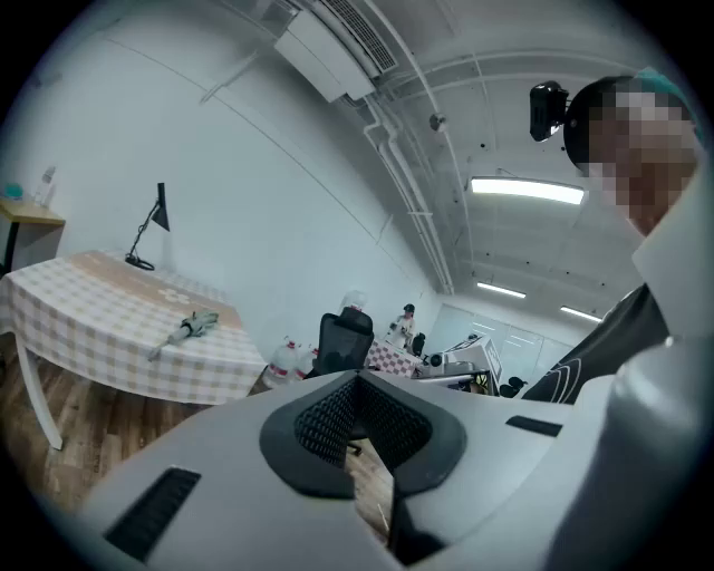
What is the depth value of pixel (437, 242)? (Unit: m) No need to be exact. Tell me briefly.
Close to 2.7 m.
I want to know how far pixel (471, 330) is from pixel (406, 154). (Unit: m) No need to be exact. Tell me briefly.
Looks like 4.4 m.
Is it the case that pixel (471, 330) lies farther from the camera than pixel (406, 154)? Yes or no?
Yes
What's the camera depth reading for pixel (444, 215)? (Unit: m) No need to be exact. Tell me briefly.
It's about 2.7 m away.
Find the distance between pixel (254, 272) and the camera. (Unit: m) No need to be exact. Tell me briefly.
I'd say 1.4 m.
